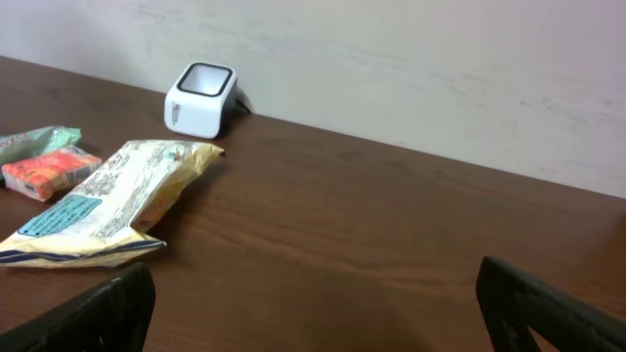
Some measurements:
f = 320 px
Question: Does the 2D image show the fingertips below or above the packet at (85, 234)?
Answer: Below.

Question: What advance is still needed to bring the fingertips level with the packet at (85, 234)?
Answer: 0.131 metres.

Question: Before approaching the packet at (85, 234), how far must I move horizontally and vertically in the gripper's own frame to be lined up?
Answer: Left: 0.176 metres, then down: 0.073 metres.

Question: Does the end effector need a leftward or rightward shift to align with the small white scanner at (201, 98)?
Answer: Left.

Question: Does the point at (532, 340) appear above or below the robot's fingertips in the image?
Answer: Below.

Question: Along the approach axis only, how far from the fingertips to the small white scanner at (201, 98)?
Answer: 0.415 metres.

